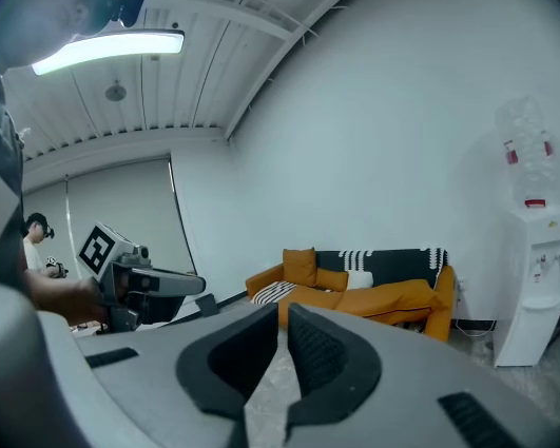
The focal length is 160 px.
the spot at pixel (333,273) vs the spot at pixel (215,183), which is further away
Tell me briefly.

That would be the spot at pixel (215,183).

Does the spot at pixel (206,198) appear deeper in the image than the spot at pixel (284,195)? (Y/N)

Y

Quick one: depth of the spot at pixel (365,324)? Tell me briefly.

0.07m.

